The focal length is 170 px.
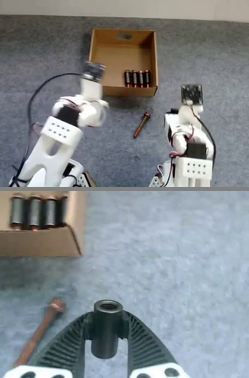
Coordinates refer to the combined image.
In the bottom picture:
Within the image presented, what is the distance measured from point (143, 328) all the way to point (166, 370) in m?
0.033

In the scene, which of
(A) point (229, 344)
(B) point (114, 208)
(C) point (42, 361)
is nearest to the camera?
(C) point (42, 361)

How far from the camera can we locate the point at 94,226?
8.85 inches

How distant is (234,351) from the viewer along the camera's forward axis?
0.193 meters

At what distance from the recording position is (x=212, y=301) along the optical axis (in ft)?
0.678

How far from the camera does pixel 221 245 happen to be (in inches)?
8.95

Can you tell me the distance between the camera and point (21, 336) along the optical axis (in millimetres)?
186

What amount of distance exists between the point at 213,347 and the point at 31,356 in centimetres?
19.2

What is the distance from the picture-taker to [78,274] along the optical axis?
0.680ft

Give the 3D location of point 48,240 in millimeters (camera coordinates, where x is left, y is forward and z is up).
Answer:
(77, 173, 43)

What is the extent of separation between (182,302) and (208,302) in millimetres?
31

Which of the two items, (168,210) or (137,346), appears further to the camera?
(168,210)

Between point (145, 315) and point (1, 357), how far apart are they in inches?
6.11

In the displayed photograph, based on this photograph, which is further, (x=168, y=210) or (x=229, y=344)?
(x=168, y=210)

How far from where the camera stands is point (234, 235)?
0.769 feet

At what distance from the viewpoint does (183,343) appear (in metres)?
0.193

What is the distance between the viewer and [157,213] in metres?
0.235

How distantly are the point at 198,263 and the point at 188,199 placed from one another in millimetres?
100

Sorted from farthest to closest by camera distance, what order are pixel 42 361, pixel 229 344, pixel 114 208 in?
pixel 114 208 → pixel 229 344 → pixel 42 361

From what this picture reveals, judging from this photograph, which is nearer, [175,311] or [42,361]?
[42,361]

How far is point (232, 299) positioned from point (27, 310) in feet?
0.768

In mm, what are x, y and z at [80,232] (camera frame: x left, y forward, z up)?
(51, 191, 57)

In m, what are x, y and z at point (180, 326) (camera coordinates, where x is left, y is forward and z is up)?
(-0.060, 0.198, -0.047)
